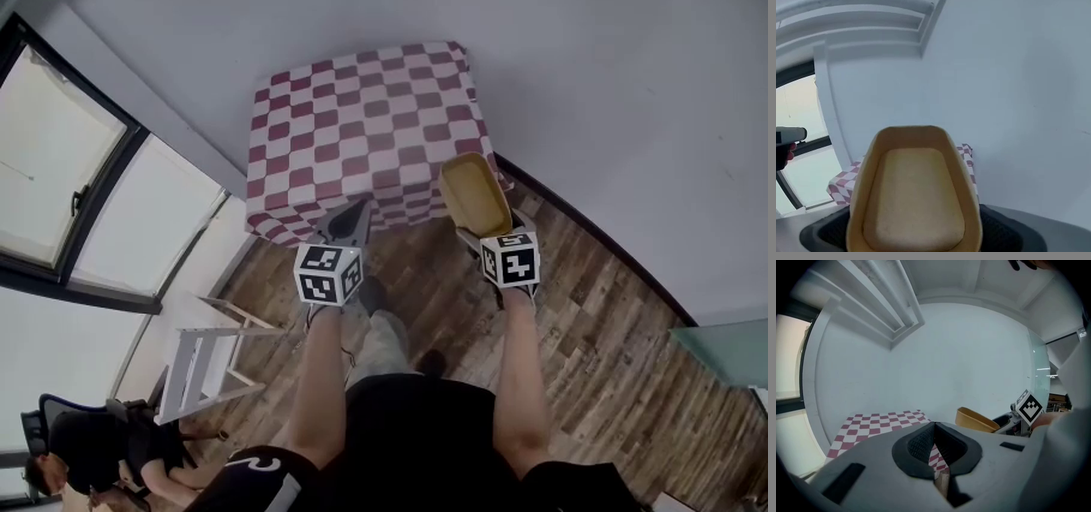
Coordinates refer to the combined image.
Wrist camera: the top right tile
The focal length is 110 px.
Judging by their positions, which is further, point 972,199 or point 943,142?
point 943,142

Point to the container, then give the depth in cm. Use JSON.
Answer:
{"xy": [914, 199], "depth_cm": 9.8}

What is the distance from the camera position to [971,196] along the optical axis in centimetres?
7.9

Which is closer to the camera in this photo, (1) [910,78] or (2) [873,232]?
(2) [873,232]

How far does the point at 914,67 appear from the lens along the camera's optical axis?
1176mm

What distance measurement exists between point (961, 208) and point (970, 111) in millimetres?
820

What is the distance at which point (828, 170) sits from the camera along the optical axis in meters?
0.898

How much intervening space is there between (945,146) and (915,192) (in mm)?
66

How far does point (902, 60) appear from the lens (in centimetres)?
109.6

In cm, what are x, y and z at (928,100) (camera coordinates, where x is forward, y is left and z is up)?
(125.4, 5.4, 27.9)

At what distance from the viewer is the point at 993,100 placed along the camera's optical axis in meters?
0.693

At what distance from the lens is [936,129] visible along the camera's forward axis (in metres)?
0.150

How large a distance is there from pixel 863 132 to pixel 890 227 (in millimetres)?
1058

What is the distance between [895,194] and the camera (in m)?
0.098

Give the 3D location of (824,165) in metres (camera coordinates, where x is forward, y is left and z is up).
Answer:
(0.871, 1.205, -0.380)

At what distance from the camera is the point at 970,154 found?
72.4 cm

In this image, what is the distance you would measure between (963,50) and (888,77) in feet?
2.253
